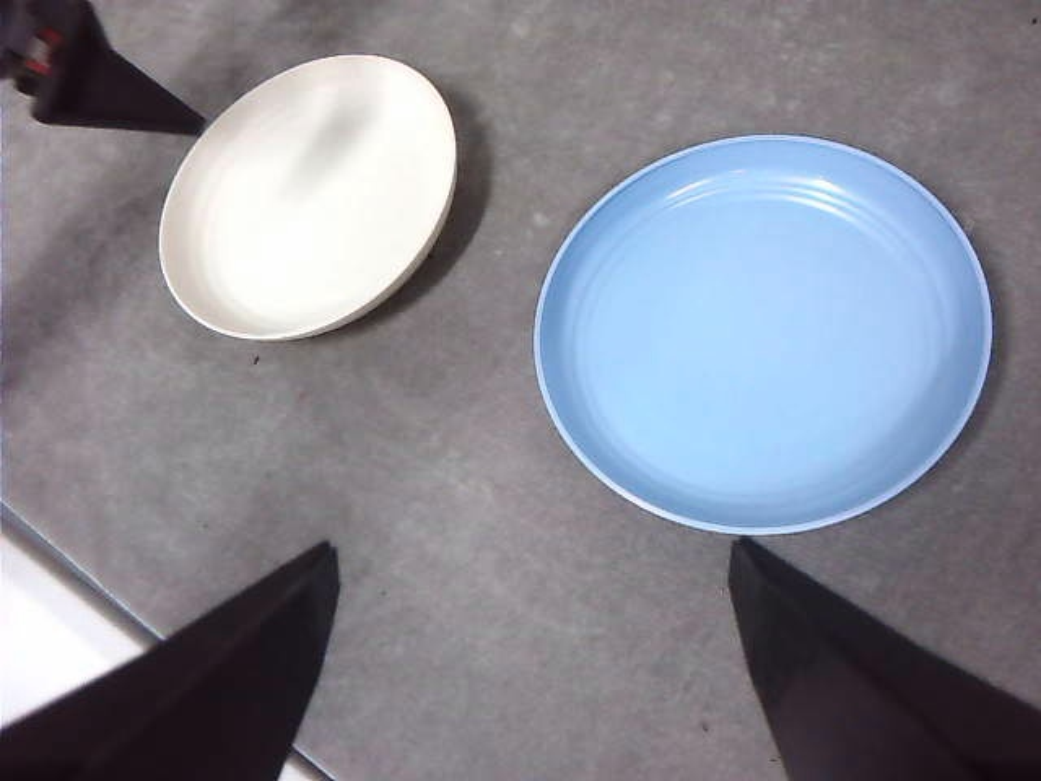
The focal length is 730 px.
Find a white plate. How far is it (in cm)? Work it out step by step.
Position in the image: (309, 202)
Edge pixels: (193, 317), (429, 81)
Span in the image = √((429 - 193)² + (317 - 81)²) = 334 px
Physical span ≈ 19.8 cm
Distance from the camera = focal length × physical span / span in the image = 730 × 19.8 / 334 = 43.3 cm
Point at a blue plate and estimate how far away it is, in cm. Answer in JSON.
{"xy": [765, 316], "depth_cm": 35.7}
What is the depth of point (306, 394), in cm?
42.1
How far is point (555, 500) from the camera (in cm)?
35.9
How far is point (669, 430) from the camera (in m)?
0.350
